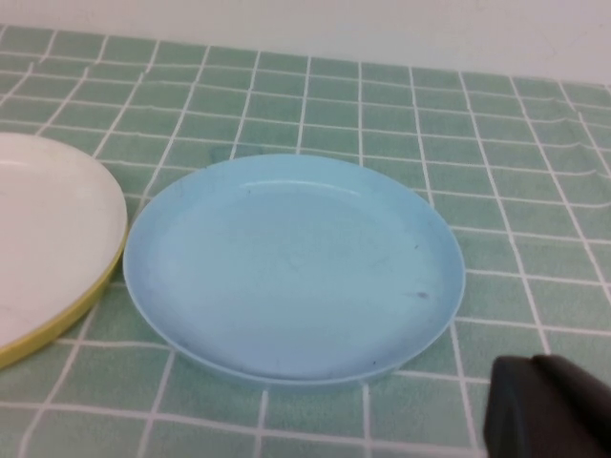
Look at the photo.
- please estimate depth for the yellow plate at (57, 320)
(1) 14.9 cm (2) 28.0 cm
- (2) 28.0 cm
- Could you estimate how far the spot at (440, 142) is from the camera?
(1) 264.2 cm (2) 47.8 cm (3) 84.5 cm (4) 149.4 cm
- (2) 47.8 cm
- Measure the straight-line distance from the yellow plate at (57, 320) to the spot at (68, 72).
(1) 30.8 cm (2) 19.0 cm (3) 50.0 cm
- (1) 30.8 cm
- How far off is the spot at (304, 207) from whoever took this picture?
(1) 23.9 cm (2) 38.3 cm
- (2) 38.3 cm
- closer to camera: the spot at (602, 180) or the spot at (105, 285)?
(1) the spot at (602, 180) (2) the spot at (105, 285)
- (2) the spot at (105, 285)
